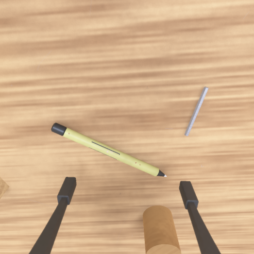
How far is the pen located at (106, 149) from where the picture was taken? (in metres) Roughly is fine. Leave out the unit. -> 0.17
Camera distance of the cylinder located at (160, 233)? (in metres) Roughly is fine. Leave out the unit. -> 0.18
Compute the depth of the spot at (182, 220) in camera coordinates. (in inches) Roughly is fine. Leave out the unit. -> 9
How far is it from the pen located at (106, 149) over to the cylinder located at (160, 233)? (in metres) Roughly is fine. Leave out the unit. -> 0.09
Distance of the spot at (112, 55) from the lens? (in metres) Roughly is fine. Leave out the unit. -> 0.15
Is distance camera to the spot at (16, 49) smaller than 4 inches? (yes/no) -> No.
